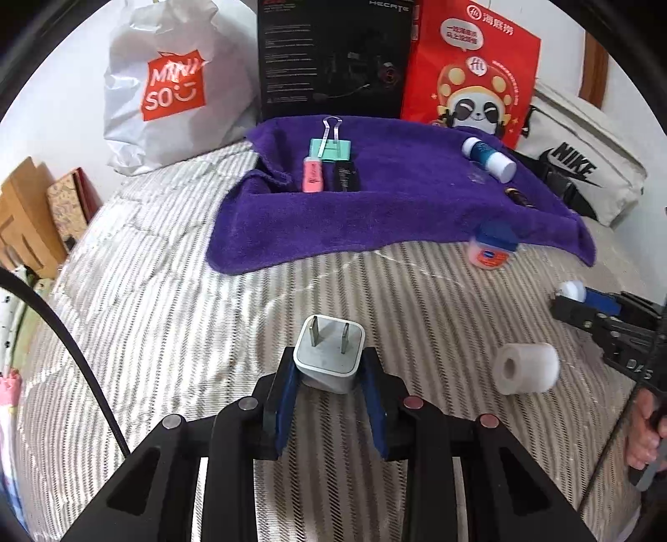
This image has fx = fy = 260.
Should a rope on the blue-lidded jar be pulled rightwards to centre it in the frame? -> no
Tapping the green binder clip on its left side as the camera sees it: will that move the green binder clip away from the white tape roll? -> no
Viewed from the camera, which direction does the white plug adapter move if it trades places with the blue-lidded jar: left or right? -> right
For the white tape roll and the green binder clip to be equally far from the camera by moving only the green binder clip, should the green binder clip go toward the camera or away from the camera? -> toward the camera
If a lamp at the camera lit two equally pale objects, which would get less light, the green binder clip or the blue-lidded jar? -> the green binder clip
